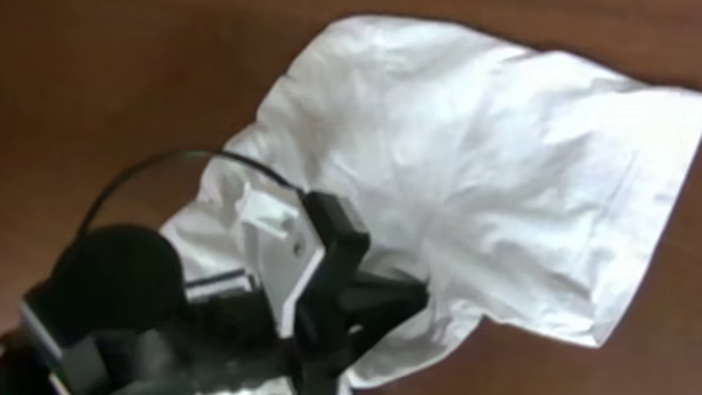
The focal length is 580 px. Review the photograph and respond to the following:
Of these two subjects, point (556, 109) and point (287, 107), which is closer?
point (556, 109)

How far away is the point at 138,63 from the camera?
51.0 centimetres

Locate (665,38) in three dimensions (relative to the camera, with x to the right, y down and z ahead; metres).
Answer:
(0.190, -0.096, 0.364)

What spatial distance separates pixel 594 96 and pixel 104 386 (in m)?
0.33

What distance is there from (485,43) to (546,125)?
7.0cm

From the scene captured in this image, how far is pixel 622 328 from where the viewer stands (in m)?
0.35

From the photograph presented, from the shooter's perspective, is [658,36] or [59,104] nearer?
[658,36]

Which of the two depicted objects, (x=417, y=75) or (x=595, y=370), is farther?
(x=417, y=75)

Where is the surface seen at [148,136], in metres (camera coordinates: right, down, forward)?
(-0.174, -0.052, 0.495)

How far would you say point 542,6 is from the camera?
15.44 inches

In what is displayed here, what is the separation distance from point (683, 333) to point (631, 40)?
0.18m

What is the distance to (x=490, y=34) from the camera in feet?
1.32

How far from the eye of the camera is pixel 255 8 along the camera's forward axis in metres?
0.47

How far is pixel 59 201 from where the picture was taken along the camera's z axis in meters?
0.52

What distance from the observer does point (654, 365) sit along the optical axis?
34.2 centimetres

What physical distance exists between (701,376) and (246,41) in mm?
391

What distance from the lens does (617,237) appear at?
1.163 feet

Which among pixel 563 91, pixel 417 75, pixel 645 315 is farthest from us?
pixel 417 75

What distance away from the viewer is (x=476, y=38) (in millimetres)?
403

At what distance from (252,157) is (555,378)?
260 mm

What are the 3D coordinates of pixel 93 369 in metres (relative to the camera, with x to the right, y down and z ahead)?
(-0.113, 0.075, 0.243)

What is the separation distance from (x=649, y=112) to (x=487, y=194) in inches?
4.17

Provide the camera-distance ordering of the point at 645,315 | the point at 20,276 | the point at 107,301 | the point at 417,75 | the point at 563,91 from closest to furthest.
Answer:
1. the point at 107,301
2. the point at 645,315
3. the point at 563,91
4. the point at 417,75
5. the point at 20,276
